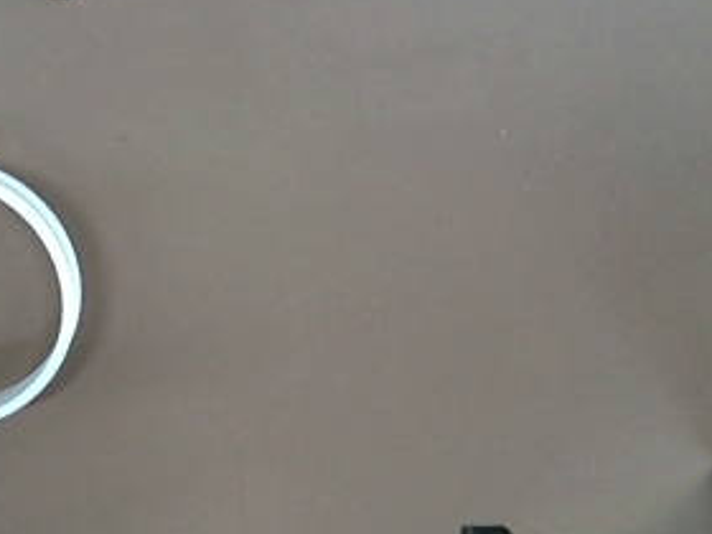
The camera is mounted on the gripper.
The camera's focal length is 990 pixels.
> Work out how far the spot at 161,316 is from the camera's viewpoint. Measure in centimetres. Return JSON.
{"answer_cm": 58.2}
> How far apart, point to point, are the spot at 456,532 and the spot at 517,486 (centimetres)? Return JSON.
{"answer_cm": 4.8}
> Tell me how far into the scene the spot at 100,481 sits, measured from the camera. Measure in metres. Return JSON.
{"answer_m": 0.608}
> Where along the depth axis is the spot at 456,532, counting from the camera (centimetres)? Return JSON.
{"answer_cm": 64.6}
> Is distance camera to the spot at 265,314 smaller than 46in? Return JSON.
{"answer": true}
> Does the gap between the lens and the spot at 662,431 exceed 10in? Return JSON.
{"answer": true}
